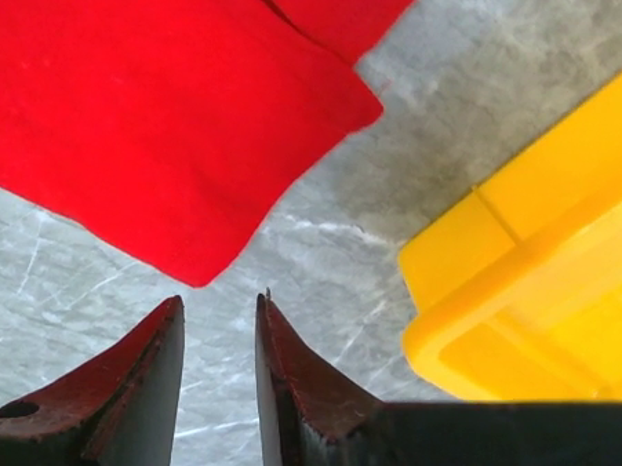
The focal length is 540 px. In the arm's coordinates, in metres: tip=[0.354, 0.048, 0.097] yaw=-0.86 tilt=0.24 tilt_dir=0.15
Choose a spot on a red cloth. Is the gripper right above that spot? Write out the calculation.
Red cloth: pixel (141, 72)
Going straight down, the gripper lands at: (199, 161)
Offset right in the picture ≈ -0.018 m
Offset up in the picture ≈ 0.037 m
Picture right, in the arm's axes = (cos(yaw), sin(yaw)) = (cos(-0.86), sin(-0.86)) = (0.652, -0.758)
Picture up, in the arm's axes = (-sin(yaw), cos(yaw)) = (0.758, 0.652)
Move = offset right × picture right + offset up × picture up = -0.018 × (0.652, -0.758) + 0.037 × (0.758, 0.652) = (0.016, 0.038) m
Target = tip + move = (0.354, 0.048) + (0.016, 0.038) = (0.370, 0.086) m
Distance to move = √(0.016² + 0.038²) = 0.041 m
Lined up (within 0.02 m)? 0.041 ≥ 0.02, so no
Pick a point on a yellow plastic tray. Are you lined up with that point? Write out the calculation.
Yellow plastic tray: pixel (537, 280)
Going straight down, the gripper lands at: (199, 161)
Offset right in the picture ≈ 0.114 m
Offset up in the picture ≈ -0.021 m
Picture right, in the arm's axes = (cos(yaw), sin(yaw)) = (cos(-0.86), sin(-0.86)) = (0.652, -0.758)
Picture up, in the arm's axes = (-sin(yaw), cos(yaw)) = (0.758, 0.652)
Move = offset right × picture right + offset up × picture up = 0.114 × (0.652, -0.758) + (-0.021) × (0.758, 0.652) = (0.058, -0.100) m
Target = tip + move = (0.354, 0.048) + (0.058, -0.100) = (0.412, -0.052) m
Distance to move = √(0.058² + (-0.100)²) = 0.116 m
Lined up (within 0.02 m)? 0.116 ≥ 0.02, so no
